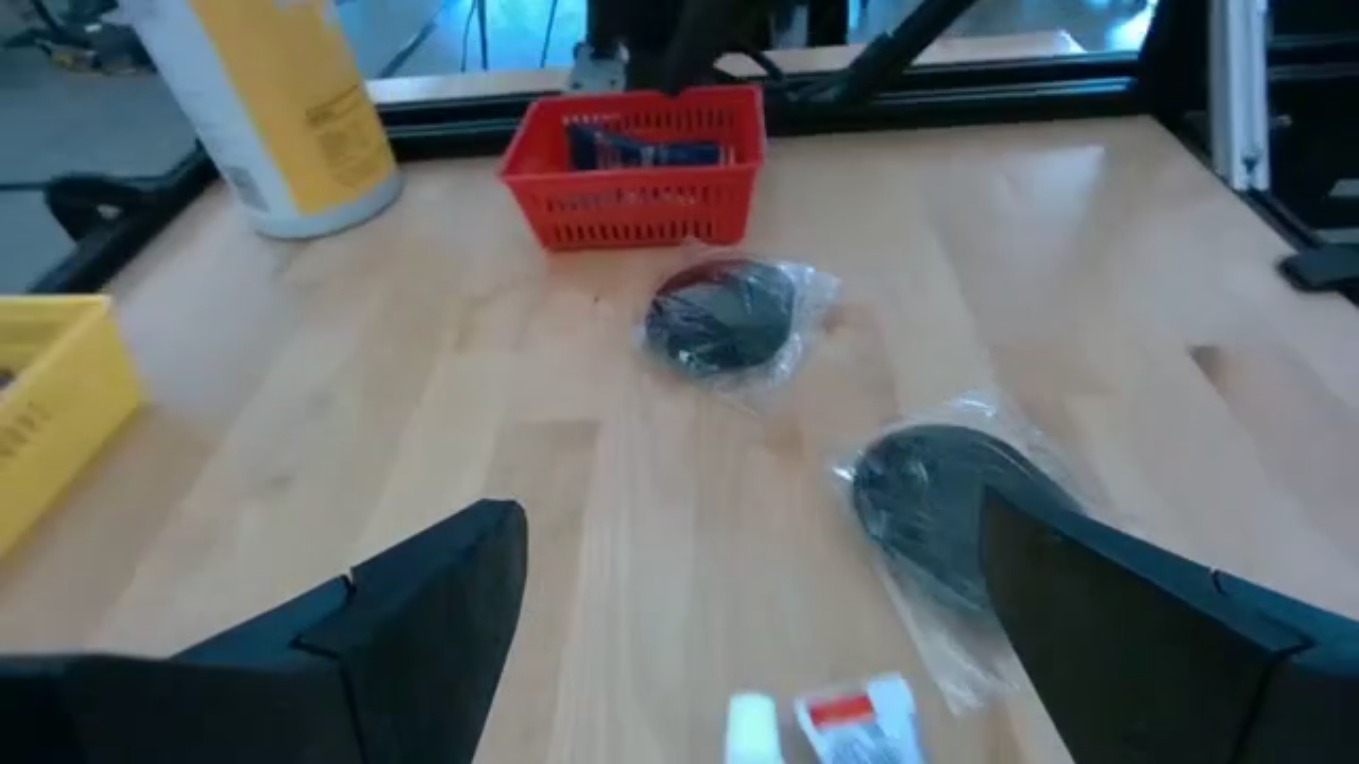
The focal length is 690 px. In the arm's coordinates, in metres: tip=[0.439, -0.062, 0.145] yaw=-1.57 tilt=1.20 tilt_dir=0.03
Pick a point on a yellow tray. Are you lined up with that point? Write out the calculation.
Yellow tray: pixel (73, 393)
Spot straight below the gripper: below the image
Error right in the image ~ -0.308 m
Error up in the image ~ 0.169 m
Image right, in the arm's axes = (cos(yaw), sin(yaw)) = (cos(-1.57), sin(-1.57)) = (0.001, -1.000)
Image up, in the arm's axes = (-sin(yaw), cos(yaw)) = (1.000, 0.001)
Move = error right * image right + error up * image up = -0.308 * (0.001, -1.000) + 0.169 * (1.000, 0.001) = (0.169, 0.308) m
New position = tip + move = (0.439, -0.062) + (0.169, 0.308) = (0.608, 0.246) m
Distance to move = sqrt(0.169**2 + 0.308**2) = 0.351 m
Lined up (within 0.02 m)? 0.351 >= 0.02, so no
